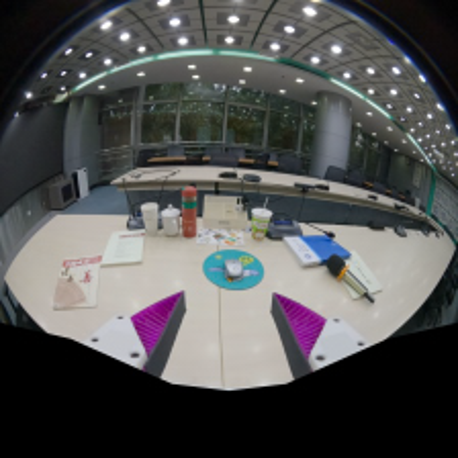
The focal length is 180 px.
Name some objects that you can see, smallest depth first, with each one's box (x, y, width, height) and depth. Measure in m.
- black microphone: [327, 254, 47, 49], 0.579 m
- white computer mouse: [225, 260, 18, 20], 0.583 m
- teal round mouse pad: [202, 249, 62, 41], 0.633 m
- white booklet: [344, 251, 38, 48], 0.660 m
- white booklet: [102, 229, 43, 37], 0.671 m
- red bottle: [182, 186, 14, 51], 0.716 m
- white cup: [141, 202, 16, 35], 0.720 m
- white lidded mug: [162, 204, 18, 31], 0.739 m
- white cup: [251, 209, 21, 32], 0.762 m
- blue folder: [301, 235, 49, 29], 0.764 m
- white booklet: [196, 229, 47, 16], 0.822 m
- black microphone: [123, 178, 22, 53], 0.833 m
- beige box: [202, 194, 45, 35], 0.922 m

